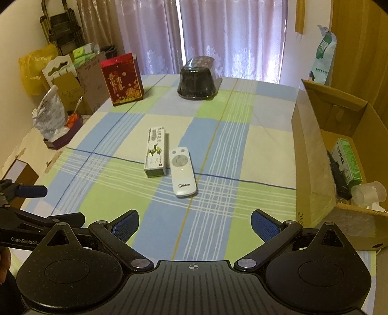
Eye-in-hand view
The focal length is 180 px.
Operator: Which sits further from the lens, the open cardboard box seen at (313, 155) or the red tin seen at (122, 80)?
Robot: The red tin
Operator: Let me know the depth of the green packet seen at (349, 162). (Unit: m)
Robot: 0.259 meters
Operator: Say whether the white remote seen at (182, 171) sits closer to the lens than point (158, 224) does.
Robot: Nope
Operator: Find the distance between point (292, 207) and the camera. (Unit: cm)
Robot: 28.2 centimeters
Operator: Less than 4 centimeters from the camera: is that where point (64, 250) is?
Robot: Nope
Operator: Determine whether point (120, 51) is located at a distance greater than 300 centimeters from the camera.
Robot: Nope
